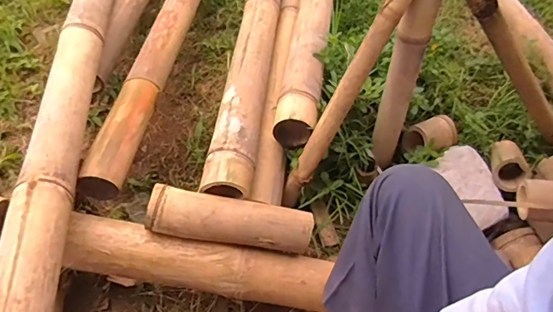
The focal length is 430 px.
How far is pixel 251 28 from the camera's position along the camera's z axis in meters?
0.952

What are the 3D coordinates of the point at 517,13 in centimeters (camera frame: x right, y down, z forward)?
(66.8, -39.6, 115.1)

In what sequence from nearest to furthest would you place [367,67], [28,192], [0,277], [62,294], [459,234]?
[459,234] → [0,277] → [28,192] → [367,67] → [62,294]

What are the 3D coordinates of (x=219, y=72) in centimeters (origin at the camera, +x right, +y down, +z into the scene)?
(-13.9, -20.5, 105.8)

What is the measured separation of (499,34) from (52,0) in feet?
3.796

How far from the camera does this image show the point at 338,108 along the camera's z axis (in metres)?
0.749

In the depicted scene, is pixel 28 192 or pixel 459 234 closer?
pixel 459 234

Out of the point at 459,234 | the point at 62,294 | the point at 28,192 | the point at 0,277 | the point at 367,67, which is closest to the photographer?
the point at 459,234

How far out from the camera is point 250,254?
28.65 inches

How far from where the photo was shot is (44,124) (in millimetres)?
713

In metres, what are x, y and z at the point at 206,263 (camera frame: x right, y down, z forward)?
(-0.114, 0.176, 0.722)

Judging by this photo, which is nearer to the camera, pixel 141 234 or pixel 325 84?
pixel 141 234

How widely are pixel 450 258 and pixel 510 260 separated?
0.406 metres

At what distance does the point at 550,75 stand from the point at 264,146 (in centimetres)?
71.8

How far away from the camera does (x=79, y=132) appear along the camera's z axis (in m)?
0.728

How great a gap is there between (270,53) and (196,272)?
49.4 cm

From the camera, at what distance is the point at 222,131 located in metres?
0.795

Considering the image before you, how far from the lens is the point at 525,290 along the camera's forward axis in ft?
1.301

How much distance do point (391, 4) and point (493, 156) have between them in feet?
1.564

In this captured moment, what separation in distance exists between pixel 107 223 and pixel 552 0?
4.634 feet

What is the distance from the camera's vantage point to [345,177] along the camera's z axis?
0.924 m

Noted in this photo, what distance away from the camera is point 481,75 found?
107.5 centimetres
